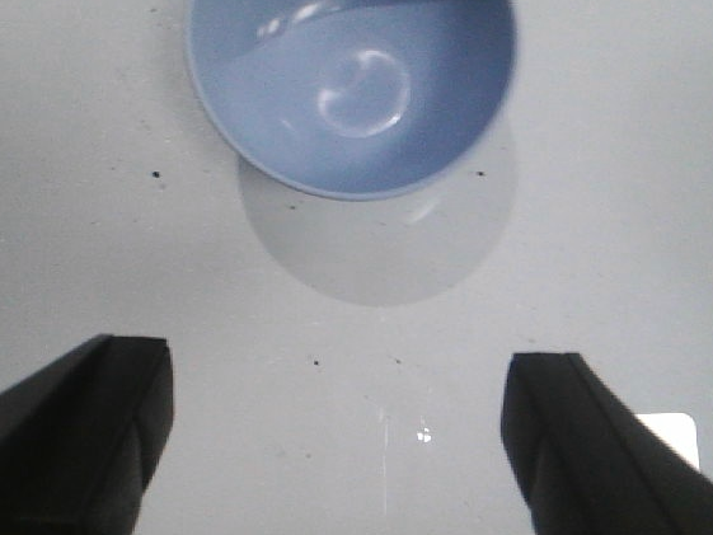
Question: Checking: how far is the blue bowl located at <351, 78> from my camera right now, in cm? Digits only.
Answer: 30.5

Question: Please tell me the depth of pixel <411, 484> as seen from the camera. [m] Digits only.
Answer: 0.291

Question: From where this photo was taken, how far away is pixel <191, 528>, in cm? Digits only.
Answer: 28.8

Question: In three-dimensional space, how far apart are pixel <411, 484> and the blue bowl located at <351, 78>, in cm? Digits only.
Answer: 19.5

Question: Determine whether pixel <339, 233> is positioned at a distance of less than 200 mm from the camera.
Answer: No.

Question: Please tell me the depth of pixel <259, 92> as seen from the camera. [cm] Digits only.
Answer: 29.3

